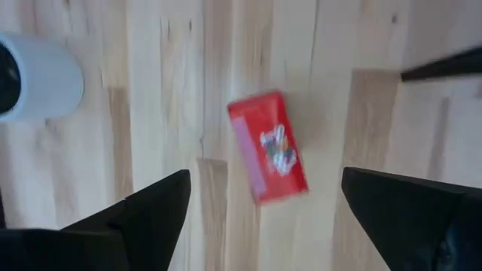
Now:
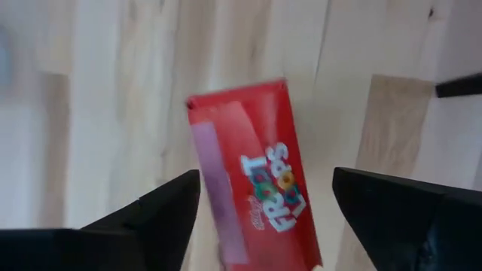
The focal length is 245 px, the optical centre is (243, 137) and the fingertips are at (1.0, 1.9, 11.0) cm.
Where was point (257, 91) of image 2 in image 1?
[266, 98]
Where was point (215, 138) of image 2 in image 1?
[246, 126]
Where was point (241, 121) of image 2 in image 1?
[259, 115]
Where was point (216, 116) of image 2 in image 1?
[245, 113]
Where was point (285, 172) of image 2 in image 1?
[283, 139]
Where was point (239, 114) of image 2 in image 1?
[257, 112]
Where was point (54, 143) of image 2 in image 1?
[119, 139]
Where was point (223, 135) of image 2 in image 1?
[250, 123]
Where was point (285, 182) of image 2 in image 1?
[284, 145]
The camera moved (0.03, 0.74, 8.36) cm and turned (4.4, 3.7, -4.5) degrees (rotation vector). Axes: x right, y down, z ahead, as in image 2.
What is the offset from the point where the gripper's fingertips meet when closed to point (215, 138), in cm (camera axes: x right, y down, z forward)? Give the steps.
Same point in image 1: (246, 126)
Lens distortion: small, but the point shifts too little to triangulate reliably
Depth ≈ 10.9 cm
Right of the camera = (x - centre x) · depth / focal length = (215 - 243) · 10.9 / 245 = -1.2 cm
Down from the camera = (y - centre y) · depth / focal length = (138 - 137) · 10.9 / 245 = 0.0 cm
Offset = (right, down, depth) - fingertips = (-1.2, 0.0, 10.9) - (1.0, 1.9, 11.0) = (-2.2, -1.9, -0.1) cm
Would the fingertips close on that exact spot? maybe
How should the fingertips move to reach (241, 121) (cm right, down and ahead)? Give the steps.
Same point in image 1: (259, 115)
Lens distortion: small, but the point shifts too little to triangulate reliably
Depth ≈ 10.4 cm
Right of the camera = (x - centre x) · depth / focal length = (241 - 243) · 10.4 / 245 = -0.1 cm
Down from the camera = (y - centre y) · depth / focal length = (121 - 137) · 10.4 / 245 = -0.7 cm
Offset = (right, down, depth) - fingertips = (-0.1, -0.7, 10.4) - (1.0, 1.9, 11.0) = (-1.1, -2.6, -0.6) cm
Would the fingertips close on that exact spot? no
